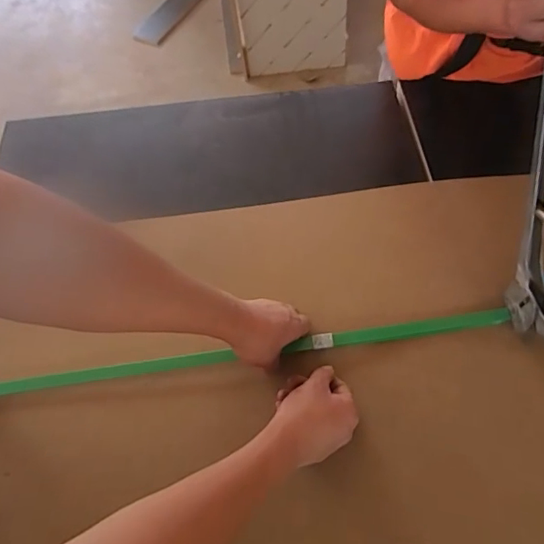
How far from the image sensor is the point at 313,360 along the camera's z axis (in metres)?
0.609

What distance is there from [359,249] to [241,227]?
0.177 m

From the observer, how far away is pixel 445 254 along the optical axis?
66.5cm

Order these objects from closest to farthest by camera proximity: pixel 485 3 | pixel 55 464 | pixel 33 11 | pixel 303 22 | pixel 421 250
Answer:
pixel 485 3
pixel 55 464
pixel 421 250
pixel 303 22
pixel 33 11

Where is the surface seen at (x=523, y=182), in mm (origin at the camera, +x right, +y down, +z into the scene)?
(397, -142, 706)

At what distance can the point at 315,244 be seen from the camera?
2.289 ft

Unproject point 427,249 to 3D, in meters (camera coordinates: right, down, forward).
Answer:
(0.228, -0.033, 0.672)

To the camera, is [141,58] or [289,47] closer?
[289,47]

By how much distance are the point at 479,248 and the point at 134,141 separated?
58.9 centimetres

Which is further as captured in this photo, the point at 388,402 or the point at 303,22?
the point at 303,22

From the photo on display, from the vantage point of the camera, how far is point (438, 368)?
600mm

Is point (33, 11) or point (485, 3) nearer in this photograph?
point (485, 3)

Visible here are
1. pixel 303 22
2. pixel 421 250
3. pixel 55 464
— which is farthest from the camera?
pixel 303 22

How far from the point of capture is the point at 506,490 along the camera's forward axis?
528 millimetres

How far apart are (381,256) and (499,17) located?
13.03 inches

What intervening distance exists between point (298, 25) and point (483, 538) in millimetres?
1741

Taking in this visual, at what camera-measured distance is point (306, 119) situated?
0.827 meters

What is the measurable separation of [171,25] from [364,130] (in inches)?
65.59

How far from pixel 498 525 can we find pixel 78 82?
215.9cm

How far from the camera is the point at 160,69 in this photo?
2.035 meters

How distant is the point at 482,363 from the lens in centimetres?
59.5

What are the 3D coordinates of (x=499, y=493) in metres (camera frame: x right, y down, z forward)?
(0.262, 0.254, 0.527)

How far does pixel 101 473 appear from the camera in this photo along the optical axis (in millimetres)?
598
